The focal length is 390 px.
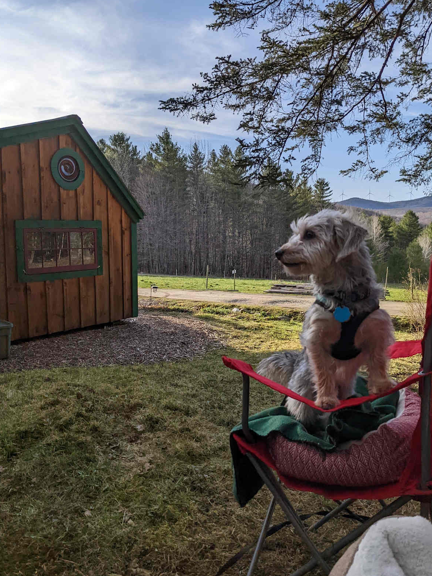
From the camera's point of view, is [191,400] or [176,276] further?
[176,276]

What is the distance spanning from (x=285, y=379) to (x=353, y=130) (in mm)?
4355

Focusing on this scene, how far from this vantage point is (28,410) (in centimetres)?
380

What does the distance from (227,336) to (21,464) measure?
5.26 metres

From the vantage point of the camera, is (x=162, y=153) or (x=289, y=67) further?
(x=162, y=153)

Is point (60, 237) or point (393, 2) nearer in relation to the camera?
point (393, 2)

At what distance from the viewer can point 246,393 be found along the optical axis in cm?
178

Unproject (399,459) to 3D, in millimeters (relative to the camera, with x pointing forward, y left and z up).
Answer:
(1596, -737, -689)

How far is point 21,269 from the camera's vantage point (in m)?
6.75

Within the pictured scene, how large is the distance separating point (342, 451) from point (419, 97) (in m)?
5.69

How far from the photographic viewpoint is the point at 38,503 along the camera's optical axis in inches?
106

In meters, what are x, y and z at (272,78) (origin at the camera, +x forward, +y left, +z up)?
(5.02, -0.72, 2.67)

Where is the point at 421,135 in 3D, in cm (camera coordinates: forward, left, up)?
(539, -280, 208)

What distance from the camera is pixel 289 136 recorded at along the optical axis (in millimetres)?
4996

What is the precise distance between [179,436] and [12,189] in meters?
5.23

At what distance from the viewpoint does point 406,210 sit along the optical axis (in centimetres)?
4338

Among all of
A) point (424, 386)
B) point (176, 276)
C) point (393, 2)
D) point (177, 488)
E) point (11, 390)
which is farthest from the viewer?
point (176, 276)

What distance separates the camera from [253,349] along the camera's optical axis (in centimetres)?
701

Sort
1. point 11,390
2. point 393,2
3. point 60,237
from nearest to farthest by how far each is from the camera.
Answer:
point 11,390 < point 393,2 < point 60,237

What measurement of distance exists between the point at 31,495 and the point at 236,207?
32.9 meters

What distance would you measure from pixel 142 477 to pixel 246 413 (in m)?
1.74

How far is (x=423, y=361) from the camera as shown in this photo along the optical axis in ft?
4.89

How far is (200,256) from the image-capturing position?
3587cm
